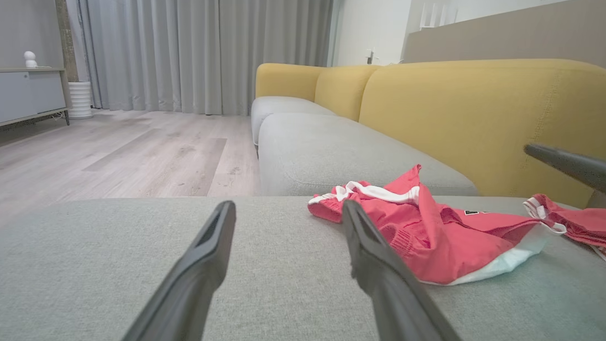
Of the yellow backrest at pixel (x=486, y=120) and the garment at pixel (x=431, y=236), the camera is closer to the garment.
The picture puts point (x=88, y=159) at a depth of 154 cm.
The camera is separated from point (x=447, y=33) by 144 cm.
Taking depth into account, the yellow backrest at pixel (x=486, y=120) and the garment at pixel (x=431, y=236) are 69 cm apart.
